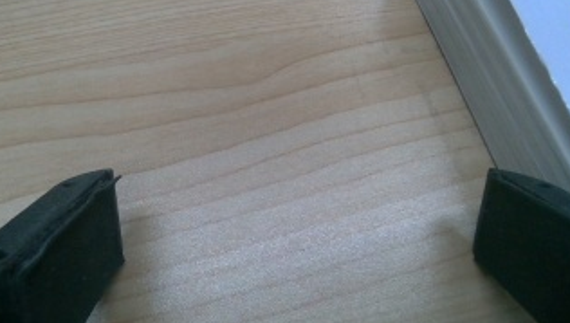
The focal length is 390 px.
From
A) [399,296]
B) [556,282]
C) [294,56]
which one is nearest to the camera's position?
[556,282]

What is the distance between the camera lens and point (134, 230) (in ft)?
0.328

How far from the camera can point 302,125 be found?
11.7cm

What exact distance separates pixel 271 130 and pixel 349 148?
0.023 m

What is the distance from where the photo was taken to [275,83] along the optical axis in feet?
0.403

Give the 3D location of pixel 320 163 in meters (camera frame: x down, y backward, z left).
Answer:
(0.001, -0.111, -0.010)

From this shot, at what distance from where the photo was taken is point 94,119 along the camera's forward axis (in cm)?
11.4

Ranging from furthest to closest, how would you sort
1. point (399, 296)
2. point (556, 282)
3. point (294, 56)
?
point (294, 56), point (399, 296), point (556, 282)

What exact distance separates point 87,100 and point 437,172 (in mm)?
106

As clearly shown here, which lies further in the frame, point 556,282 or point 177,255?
point 177,255

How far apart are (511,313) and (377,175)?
0.045m

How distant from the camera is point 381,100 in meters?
0.122

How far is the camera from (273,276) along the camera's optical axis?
9.7 cm

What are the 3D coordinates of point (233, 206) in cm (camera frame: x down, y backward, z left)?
(1.2, -10.4, 1.4)

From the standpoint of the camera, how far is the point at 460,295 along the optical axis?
9.8 cm

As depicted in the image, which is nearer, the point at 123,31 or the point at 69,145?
the point at 69,145

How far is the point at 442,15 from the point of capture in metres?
0.128

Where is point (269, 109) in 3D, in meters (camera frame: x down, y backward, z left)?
(-0.016, -0.119, 0.005)

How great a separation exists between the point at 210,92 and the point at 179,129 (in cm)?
1.5

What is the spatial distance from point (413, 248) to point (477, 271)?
0.052ft

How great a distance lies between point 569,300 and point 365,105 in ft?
0.231

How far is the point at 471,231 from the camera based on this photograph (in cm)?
10.5

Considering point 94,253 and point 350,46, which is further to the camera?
point 350,46
